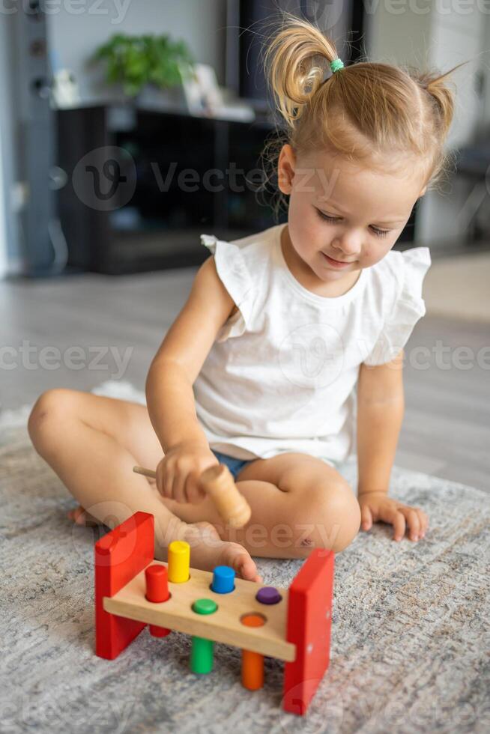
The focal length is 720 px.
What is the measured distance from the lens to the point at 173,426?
2.03 ft

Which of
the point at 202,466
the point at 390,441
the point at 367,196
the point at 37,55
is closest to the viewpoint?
the point at 202,466

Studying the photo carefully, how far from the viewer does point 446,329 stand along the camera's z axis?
83.6 inches

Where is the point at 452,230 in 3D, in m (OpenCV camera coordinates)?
(1.46, -0.96, 5.01)

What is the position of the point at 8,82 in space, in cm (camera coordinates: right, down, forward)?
(-87, -105, 262)

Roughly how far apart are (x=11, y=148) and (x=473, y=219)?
138 inches

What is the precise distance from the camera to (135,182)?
301cm

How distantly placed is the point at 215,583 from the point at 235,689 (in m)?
0.08

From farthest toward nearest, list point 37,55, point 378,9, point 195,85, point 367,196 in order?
point 378,9, point 195,85, point 37,55, point 367,196

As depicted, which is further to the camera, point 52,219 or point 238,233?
point 238,233

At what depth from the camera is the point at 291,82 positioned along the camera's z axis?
74cm

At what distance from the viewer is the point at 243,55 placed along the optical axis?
11.2 feet

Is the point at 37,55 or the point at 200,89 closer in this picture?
the point at 37,55

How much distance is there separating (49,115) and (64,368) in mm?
1409

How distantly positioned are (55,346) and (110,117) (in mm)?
1284

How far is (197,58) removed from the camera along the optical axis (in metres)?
3.30

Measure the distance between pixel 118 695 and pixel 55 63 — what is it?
106 inches

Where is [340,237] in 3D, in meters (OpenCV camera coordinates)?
(0.09, -0.13, 0.69)

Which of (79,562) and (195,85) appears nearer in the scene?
(79,562)

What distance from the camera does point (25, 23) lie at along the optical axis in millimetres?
2430

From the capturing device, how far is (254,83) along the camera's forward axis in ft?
11.2

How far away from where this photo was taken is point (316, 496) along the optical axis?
73 centimetres

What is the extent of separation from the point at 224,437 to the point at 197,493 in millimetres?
314
